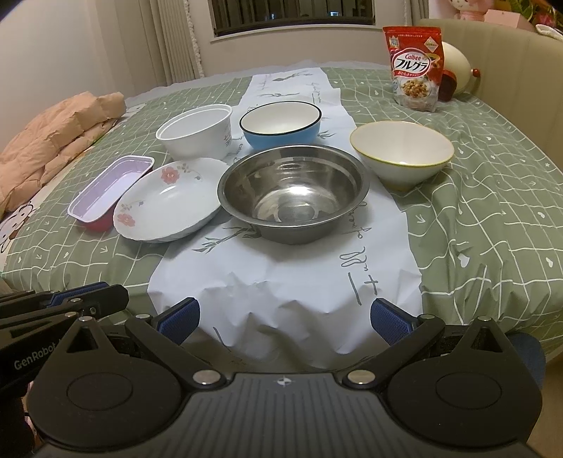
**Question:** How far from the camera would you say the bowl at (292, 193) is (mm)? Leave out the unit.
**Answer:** 357

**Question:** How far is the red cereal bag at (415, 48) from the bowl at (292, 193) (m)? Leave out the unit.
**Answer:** 0.607

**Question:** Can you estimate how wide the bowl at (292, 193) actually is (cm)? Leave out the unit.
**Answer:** 16.0

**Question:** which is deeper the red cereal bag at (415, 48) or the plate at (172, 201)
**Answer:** red cereal bag

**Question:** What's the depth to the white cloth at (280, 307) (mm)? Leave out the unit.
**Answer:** 229

